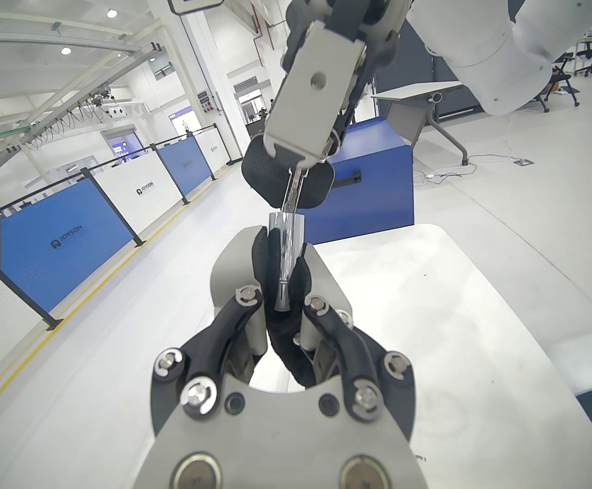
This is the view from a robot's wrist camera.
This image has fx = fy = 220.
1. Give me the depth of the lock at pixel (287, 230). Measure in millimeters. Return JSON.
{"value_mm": 110}
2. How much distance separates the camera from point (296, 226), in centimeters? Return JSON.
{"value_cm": 11.2}
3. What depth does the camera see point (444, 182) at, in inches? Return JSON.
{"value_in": 78.1}
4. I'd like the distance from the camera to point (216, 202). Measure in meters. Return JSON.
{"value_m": 3.884}
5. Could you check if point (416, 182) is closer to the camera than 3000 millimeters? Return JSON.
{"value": true}
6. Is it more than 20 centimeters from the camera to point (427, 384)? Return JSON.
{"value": true}
